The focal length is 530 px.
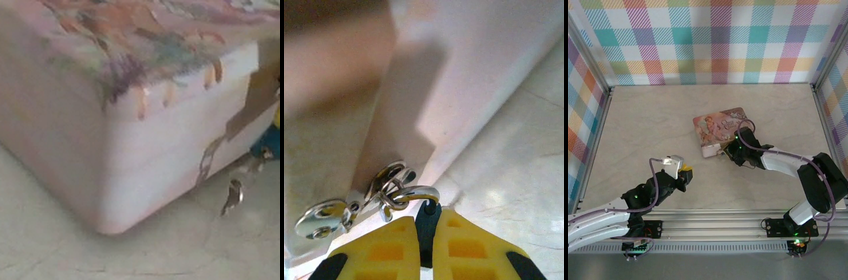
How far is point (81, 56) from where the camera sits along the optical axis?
21.1cm

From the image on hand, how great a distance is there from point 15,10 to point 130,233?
122mm

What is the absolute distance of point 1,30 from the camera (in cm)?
23.5

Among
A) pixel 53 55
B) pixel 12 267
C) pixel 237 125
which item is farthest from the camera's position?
pixel 237 125

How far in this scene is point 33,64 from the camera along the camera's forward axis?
0.750 ft

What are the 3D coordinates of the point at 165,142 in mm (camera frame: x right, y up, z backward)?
(11, -1, -229)

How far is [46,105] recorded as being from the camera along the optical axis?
23.6cm

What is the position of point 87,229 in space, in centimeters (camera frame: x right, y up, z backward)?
(-2.6, -4.6, -26.8)

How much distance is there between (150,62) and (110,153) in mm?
40

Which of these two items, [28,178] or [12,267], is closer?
[12,267]

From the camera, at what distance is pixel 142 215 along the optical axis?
0.261 m

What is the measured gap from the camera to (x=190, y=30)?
237 millimetres

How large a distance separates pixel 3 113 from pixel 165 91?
0.334ft

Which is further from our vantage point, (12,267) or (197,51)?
(12,267)

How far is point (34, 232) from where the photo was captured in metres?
0.262

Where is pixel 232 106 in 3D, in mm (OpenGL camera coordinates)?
(44, 16, -251)

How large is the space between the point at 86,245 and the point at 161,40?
0.107m

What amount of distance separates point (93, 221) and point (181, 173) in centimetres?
4.9

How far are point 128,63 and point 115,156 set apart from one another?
38 mm

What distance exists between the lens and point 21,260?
250mm

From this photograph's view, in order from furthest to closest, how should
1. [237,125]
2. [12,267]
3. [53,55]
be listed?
[237,125] > [12,267] > [53,55]

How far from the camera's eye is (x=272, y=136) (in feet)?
0.854

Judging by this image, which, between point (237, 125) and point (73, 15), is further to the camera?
point (237, 125)
